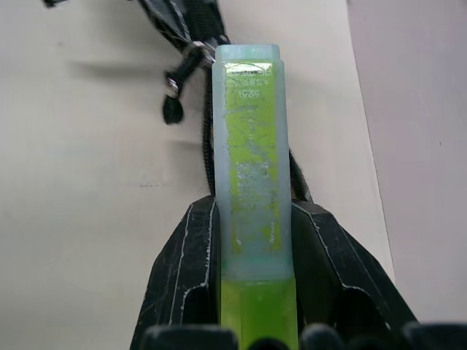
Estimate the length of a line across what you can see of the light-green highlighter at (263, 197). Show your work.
Actual size ≈ 2.3 cm
Endpoints: (216, 199), (290, 196)
Size in pixels = √((290 − 216)² + (199 − 196)²) = 74 px
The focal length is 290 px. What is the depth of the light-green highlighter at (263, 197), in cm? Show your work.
Depth = focal length × actual size ÷ size in pixels = 290 × 2.3 ÷ 74 = 9.0 cm
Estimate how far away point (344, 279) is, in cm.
6.0
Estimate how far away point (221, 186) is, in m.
0.091
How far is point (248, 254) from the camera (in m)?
0.087
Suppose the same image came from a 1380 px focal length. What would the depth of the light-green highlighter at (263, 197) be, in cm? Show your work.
Depth = focal length × actual size ÷ size in pixels = 1380 × 2.3 ÷ 74 = 42.9 cm
